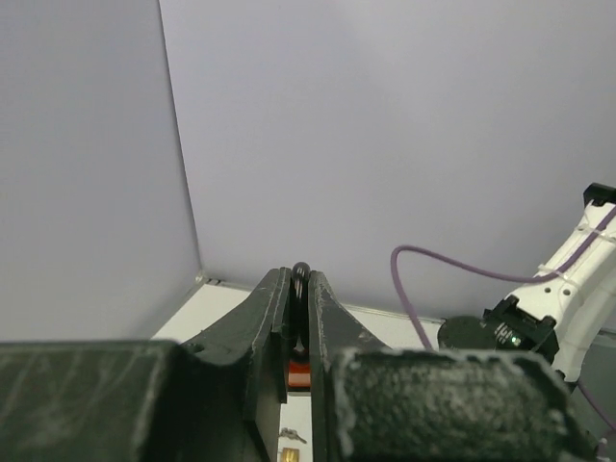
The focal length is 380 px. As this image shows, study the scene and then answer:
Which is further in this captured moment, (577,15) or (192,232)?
(192,232)

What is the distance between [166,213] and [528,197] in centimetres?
78.9

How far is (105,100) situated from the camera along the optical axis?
27.01 inches

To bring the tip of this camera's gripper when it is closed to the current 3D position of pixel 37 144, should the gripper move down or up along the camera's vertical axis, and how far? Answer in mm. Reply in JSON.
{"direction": "up", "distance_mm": 155}

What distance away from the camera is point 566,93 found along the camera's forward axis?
633 mm

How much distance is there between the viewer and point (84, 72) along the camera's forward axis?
637 mm

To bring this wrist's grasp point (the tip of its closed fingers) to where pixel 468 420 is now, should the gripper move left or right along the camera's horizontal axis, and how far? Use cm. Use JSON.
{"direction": "right", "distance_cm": 1.7}

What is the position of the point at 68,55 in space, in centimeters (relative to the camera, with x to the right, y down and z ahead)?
(-39.6, -29.2, 60.5)

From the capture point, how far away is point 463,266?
828 mm

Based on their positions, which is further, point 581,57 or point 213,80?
point 213,80

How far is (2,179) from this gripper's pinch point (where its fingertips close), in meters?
0.588

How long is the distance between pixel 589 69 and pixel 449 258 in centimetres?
42.1

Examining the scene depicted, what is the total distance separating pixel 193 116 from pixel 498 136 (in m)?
0.650

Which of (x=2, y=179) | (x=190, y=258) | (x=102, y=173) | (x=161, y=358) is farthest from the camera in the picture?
(x=190, y=258)

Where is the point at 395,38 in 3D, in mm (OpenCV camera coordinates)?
(149, -352, 673)

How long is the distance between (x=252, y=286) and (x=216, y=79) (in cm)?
52.2

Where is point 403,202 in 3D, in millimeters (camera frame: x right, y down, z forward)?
(197, -69, 811)

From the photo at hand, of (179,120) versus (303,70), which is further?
(179,120)

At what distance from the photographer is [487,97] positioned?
672 mm

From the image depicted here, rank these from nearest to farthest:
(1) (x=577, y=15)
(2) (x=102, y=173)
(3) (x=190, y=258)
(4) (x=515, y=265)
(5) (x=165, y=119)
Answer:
1. (1) (x=577, y=15)
2. (2) (x=102, y=173)
3. (4) (x=515, y=265)
4. (5) (x=165, y=119)
5. (3) (x=190, y=258)

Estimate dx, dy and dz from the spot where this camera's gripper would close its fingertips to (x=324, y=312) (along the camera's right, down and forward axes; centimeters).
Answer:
(0.8, 0.4, -5.2)

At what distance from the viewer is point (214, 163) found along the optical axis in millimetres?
911

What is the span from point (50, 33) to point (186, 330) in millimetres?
604

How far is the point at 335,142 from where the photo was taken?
79.7 cm

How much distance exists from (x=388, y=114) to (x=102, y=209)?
1.904 ft

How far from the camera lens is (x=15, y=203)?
0.553 meters

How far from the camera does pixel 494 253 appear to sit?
80.0 centimetres
